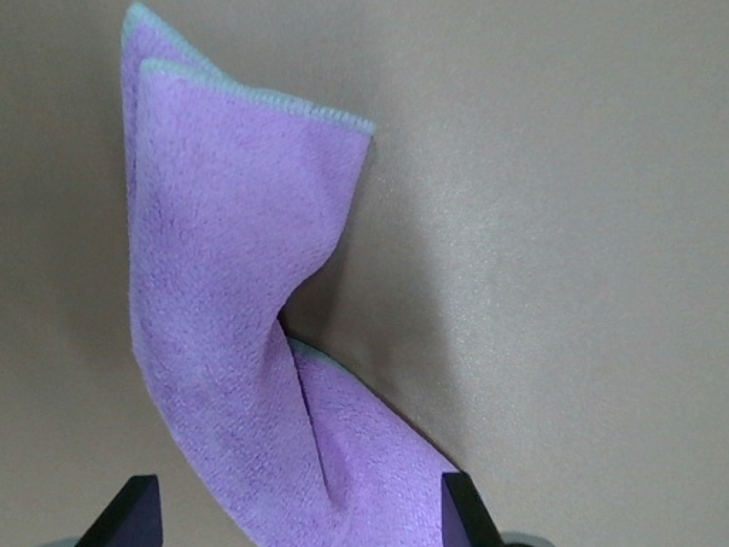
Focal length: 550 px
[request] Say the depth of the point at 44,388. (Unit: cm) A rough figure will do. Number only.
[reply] 23
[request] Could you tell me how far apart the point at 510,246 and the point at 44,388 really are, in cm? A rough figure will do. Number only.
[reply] 21
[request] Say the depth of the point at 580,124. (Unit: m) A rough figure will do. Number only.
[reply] 0.22
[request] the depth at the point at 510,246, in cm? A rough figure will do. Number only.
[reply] 22
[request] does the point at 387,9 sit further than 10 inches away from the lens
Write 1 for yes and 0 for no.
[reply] 0
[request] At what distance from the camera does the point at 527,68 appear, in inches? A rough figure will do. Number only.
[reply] 9
